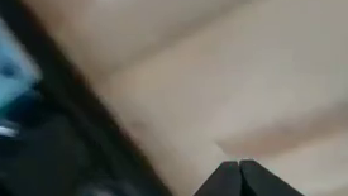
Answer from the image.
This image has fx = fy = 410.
### Report the point-to-point distance between point <228, 58> and point <175, 14>. In cm, please. No need to be exact. Answer in JSON.
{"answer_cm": 3}

### Can you tell how far point <10, 42> is from the camera in cm? No need to be exact. Answer in JSON.
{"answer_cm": 19}

### Report the depth value at point <137, 130>. In cm, please. No need to be exact. Answer in JSON.
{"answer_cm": 22}

